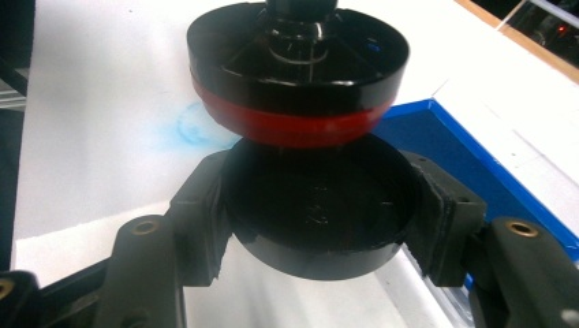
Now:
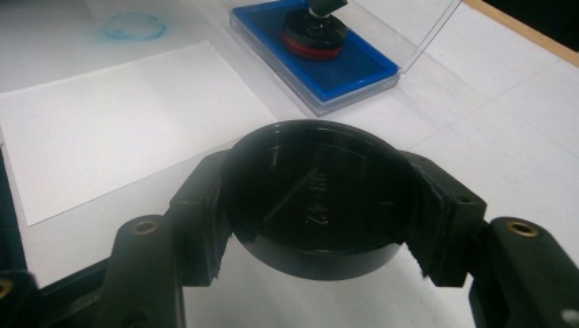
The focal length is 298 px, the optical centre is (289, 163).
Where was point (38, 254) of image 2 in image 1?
out of view
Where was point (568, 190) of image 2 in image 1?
out of view
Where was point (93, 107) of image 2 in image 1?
hidden
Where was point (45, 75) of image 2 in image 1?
[92, 205]
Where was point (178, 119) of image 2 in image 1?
[265, 313]
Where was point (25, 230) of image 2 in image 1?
out of view
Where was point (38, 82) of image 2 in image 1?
[81, 218]
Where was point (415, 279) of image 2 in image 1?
out of view
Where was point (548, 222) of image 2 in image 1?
out of view
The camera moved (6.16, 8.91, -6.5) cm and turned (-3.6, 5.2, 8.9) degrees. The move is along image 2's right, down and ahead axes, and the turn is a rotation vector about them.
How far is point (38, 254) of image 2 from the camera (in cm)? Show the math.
In image 1: out of view, so can't triangulate
Estimated depth ≈ 13.7 cm
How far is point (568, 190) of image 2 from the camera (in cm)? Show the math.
In image 1: out of view, so can't triangulate
Estimated depth ≈ 21.0 cm
